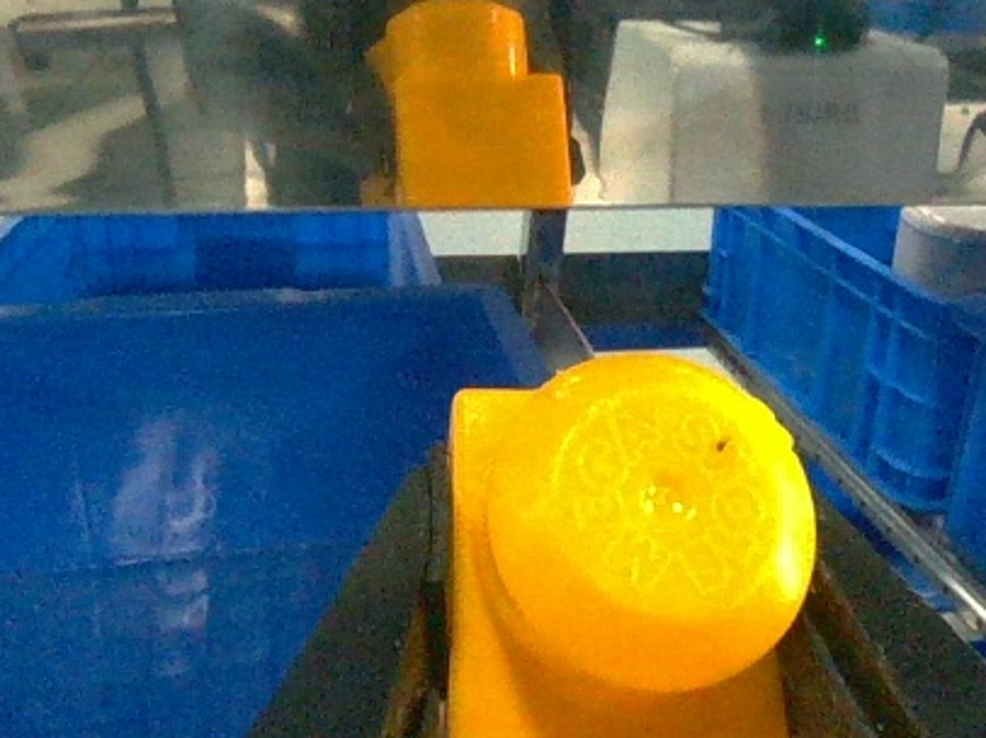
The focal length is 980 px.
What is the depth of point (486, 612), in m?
0.076
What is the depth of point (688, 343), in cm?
111.1
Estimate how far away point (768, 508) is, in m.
0.070
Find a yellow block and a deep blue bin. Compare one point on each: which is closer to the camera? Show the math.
Yellow block: at (635, 513), depth ≈ 7.1 cm
Deep blue bin: at (35, 258), depth ≈ 80.6 cm
Compare the depths: 7.1 < 80.6
Answer: yellow block
